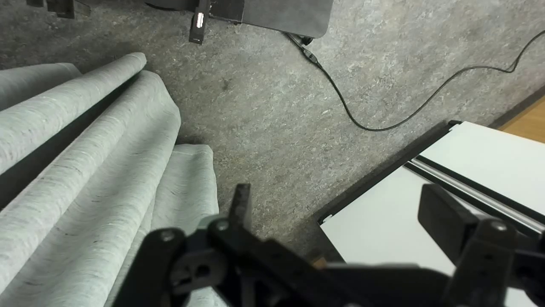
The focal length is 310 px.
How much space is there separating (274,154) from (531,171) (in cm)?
86.9

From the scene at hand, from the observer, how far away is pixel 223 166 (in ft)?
3.919

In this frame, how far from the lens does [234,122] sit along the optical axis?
114.0cm

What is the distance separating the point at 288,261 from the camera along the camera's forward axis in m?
0.090

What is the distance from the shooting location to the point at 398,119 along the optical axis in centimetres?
128.0

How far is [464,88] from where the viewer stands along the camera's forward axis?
4.286 ft

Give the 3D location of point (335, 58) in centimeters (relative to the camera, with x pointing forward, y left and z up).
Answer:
(112.5, -22.2, 34.6)

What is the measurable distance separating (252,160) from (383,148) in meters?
0.558

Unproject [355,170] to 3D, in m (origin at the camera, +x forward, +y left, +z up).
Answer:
(1.322, -0.346, -0.068)

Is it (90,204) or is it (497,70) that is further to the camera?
(497,70)

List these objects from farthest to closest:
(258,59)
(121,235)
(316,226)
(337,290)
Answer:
1. (316,226)
2. (258,59)
3. (121,235)
4. (337,290)

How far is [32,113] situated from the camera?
367 millimetres

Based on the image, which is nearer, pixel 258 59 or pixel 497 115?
pixel 258 59

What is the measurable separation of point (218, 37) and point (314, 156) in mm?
572

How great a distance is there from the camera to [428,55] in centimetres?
120.4

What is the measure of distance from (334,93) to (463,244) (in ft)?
3.597

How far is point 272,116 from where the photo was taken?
1160mm

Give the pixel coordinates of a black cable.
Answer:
(383, 128)
